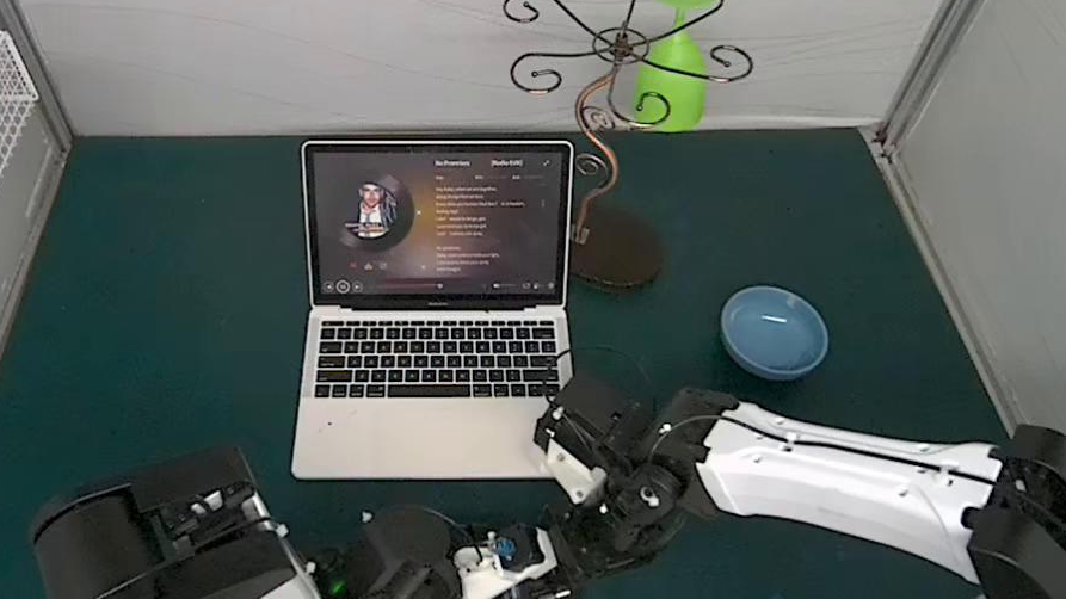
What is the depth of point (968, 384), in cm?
101.2
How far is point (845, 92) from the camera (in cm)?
123.0
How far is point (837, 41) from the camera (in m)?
1.164
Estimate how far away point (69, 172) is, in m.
1.202
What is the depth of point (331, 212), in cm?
100.7
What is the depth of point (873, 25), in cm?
114.3
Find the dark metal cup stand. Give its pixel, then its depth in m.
(621, 249), 1.099 m
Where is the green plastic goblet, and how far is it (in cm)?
(671, 74), 85.7 cm
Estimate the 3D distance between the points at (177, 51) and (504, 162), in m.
0.479
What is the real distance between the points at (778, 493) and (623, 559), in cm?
22.6
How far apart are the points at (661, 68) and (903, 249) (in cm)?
50.3
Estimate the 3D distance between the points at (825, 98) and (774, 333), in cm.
39.8
